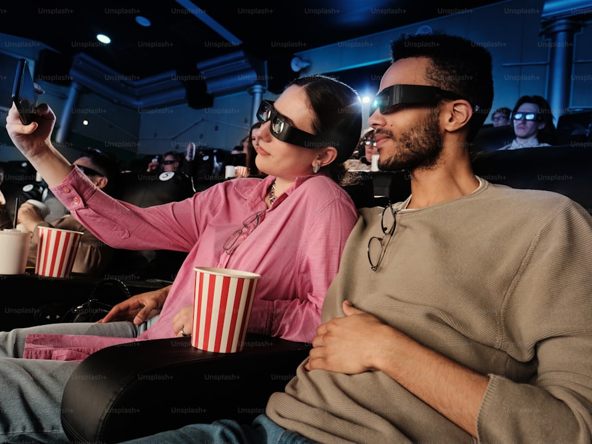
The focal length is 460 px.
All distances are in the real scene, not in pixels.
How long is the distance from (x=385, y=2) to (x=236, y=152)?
115 inches

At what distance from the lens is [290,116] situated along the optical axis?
50.8 inches

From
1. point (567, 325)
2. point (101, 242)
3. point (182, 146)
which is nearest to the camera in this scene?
point (567, 325)

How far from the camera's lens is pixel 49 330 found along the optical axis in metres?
1.30

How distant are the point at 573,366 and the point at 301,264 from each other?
2.06 feet

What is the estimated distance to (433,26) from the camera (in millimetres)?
6608

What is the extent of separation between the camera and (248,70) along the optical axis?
8.52m

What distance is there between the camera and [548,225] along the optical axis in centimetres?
84

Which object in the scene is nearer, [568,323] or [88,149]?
[568,323]

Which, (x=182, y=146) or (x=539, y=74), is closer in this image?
(x=539, y=74)

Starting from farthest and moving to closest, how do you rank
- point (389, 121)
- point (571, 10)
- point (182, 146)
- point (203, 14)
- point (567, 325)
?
point (182, 146)
point (203, 14)
point (571, 10)
point (389, 121)
point (567, 325)

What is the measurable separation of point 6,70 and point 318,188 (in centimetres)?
1021

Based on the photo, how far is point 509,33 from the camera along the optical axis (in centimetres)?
610

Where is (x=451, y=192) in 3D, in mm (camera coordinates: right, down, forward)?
(348, -67, 1048)

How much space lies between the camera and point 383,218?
3.64ft

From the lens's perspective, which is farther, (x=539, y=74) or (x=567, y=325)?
(x=539, y=74)

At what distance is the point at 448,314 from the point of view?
0.85 metres

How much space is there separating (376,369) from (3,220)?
2.79 m

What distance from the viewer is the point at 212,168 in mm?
5236

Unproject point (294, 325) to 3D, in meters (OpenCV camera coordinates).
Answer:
(0.00, 0.24, 1.08)

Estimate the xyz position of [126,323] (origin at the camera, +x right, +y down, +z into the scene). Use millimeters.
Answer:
(-517, 308, 1405)

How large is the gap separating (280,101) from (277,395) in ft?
2.67

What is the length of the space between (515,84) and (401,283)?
20.2 ft
